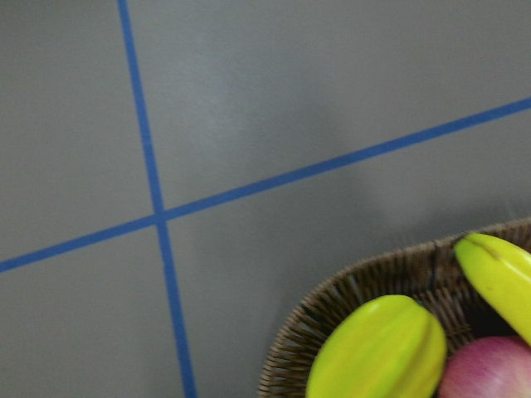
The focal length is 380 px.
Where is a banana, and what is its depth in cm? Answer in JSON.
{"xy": [494, 265], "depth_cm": 23.7}
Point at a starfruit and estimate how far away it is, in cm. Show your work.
Position in the image: (386, 352)
Edge pixels: (322, 346), (445, 346)
Size in the image = 445 − 322 = 123 px
Real size ≈ 8.0 cm
Distance from the camera = focal length × real size / size in the image = 380 × 8.0 / 123 = 24.7 cm
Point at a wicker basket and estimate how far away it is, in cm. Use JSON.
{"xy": [425, 273], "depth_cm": 28.6}
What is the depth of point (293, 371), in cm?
27.8
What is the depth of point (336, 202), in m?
0.338
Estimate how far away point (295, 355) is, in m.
0.279
